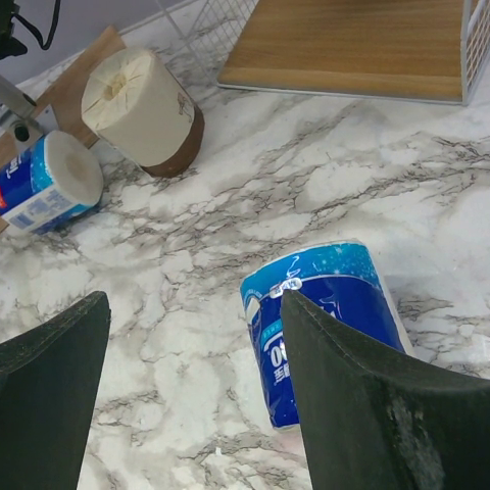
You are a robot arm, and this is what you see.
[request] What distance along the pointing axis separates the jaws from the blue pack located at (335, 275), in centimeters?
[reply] 7 cm.
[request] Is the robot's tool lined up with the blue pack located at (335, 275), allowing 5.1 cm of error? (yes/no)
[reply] No.
